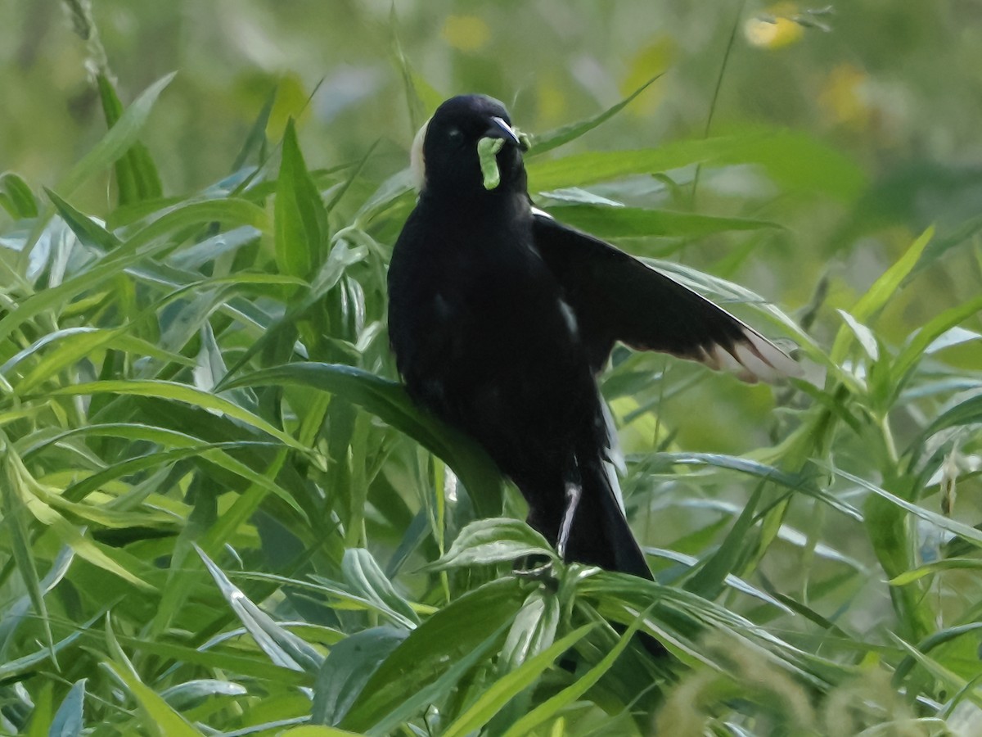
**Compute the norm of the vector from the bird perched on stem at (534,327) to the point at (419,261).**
4.3 cm.

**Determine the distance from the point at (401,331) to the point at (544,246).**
5.6 cm.

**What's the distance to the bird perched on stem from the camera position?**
57.0 cm.

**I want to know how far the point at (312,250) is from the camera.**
51.7 cm.

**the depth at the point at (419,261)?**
55.9 cm.

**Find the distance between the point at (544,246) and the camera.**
57.3 cm.

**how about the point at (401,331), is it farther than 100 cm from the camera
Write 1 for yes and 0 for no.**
0

